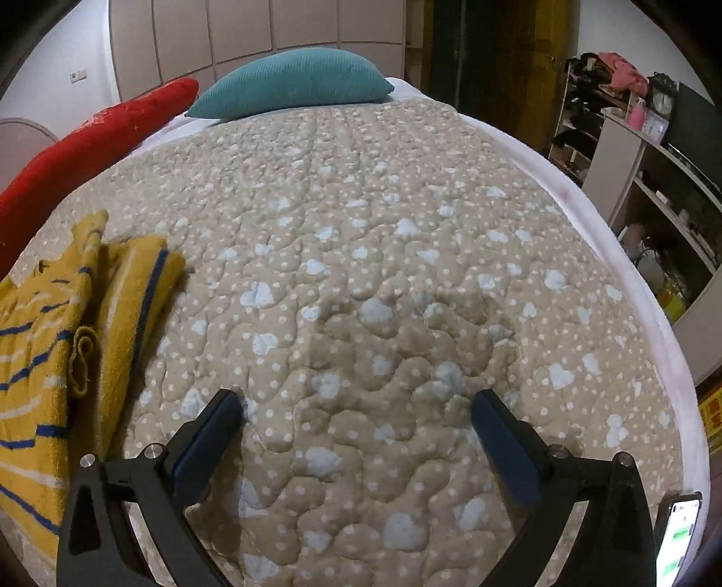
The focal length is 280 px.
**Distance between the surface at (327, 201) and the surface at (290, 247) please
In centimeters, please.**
Close to 5.4 centimeters.

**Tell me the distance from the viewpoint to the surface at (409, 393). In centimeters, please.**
I'd say 10.2 centimeters.

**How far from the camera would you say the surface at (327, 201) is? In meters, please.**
Roughly 0.185 meters.

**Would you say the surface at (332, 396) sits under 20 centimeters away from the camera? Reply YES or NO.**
YES.

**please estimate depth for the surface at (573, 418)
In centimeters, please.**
8.6 centimeters.

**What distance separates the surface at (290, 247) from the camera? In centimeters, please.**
Close to 15.5 centimeters.

